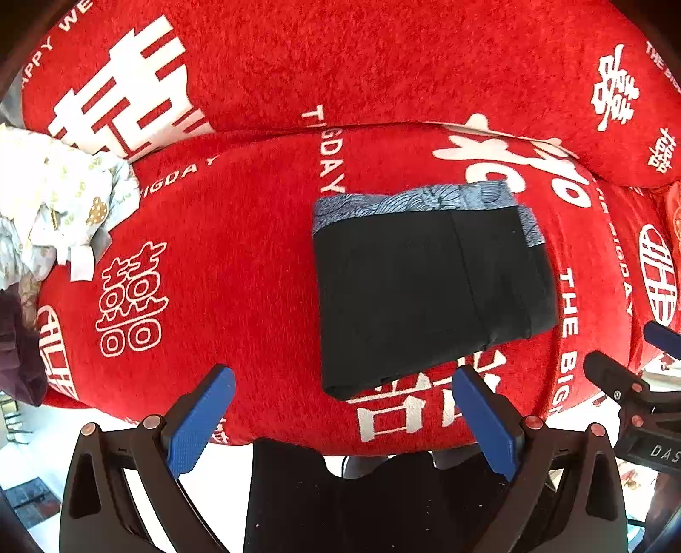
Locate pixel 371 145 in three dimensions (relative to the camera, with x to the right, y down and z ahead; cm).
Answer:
(4.5, -21.8, 36.2)

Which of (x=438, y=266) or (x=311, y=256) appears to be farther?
(x=311, y=256)

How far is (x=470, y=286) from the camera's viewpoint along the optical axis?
0.806ft

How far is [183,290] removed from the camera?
0.321 metres

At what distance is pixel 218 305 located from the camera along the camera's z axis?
32.1 centimetres

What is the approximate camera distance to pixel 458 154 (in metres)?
0.355

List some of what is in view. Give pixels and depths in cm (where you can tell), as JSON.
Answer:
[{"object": "red cushion", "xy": [238, 272], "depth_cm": 33.0}, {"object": "pants", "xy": [430, 293], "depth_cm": 24.6}, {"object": "matching red backrest", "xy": [362, 59]}, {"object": "grey-blue patterned waistband", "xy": [408, 199], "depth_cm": 25.8}]

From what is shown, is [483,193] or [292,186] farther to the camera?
[292,186]

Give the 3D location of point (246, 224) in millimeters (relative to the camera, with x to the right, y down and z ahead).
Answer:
(-136, -87, 343)

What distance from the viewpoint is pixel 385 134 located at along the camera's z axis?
1.198 feet

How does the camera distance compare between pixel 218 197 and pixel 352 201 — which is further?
pixel 218 197

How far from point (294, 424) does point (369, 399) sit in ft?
0.336

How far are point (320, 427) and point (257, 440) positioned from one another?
9.4 centimetres

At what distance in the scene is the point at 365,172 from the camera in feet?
1.154

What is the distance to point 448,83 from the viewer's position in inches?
10.26

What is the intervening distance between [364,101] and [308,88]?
0.275 ft

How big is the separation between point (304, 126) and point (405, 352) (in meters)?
0.353

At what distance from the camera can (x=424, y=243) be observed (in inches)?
10.04
